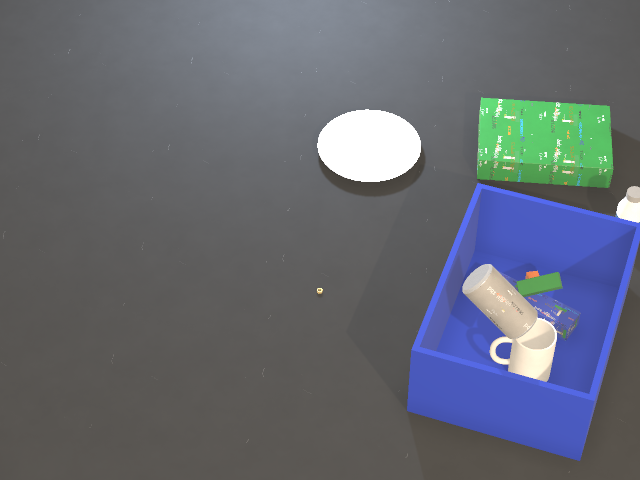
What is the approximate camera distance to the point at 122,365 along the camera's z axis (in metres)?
2.467

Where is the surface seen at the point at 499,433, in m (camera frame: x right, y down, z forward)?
(0.300, 0.323, 2.354)

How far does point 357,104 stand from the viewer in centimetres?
291.6

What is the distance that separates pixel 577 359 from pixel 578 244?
8.35 inches

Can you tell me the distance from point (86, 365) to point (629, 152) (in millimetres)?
1156

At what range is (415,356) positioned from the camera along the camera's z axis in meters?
2.283

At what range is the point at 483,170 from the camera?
2.750 meters

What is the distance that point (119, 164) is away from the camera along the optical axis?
2.801m

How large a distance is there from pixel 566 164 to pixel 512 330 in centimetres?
51.4

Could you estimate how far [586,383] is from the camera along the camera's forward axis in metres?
2.434

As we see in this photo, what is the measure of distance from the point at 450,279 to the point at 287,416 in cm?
36.5

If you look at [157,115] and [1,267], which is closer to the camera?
[1,267]

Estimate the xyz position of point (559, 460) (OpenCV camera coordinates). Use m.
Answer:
(0.397, 0.365, 2.332)

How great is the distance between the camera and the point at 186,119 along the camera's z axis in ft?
9.475

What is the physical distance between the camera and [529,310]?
233.2 centimetres

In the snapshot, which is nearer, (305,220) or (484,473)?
(484,473)

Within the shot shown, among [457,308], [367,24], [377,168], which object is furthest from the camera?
[367,24]
